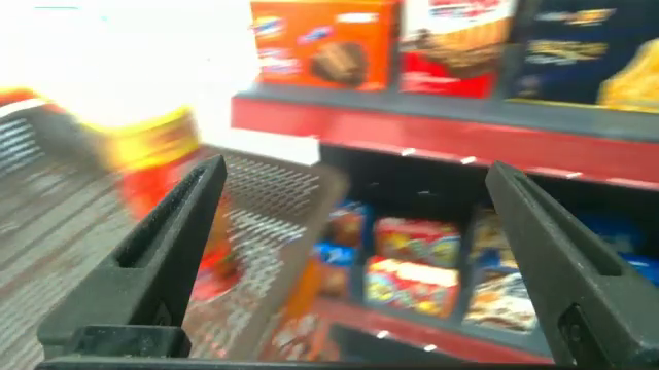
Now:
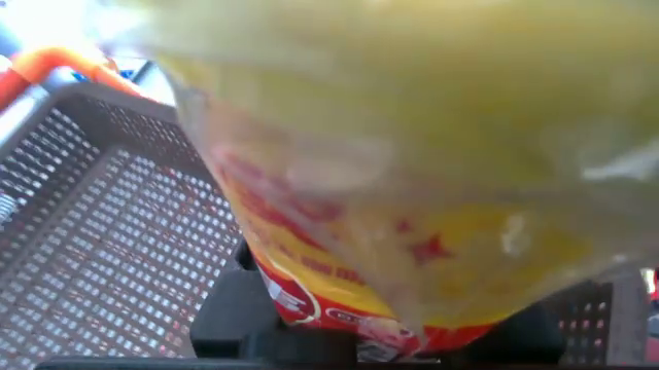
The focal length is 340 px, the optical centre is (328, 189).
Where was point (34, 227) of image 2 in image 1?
out of view
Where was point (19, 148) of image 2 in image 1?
out of view
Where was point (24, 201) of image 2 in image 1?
out of view
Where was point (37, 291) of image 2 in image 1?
out of view
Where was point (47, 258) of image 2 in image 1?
out of view
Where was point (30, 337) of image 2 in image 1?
out of view
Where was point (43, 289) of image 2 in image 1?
out of view
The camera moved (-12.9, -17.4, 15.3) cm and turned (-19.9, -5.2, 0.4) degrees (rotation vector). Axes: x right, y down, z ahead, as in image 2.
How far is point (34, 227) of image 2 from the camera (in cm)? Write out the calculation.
In image 1: out of view, so can't triangulate
Depth by eye ≈ 34.4 cm
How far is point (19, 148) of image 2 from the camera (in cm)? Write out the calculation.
In image 1: out of view, so can't triangulate
Depth by eye ≈ 33.1 cm
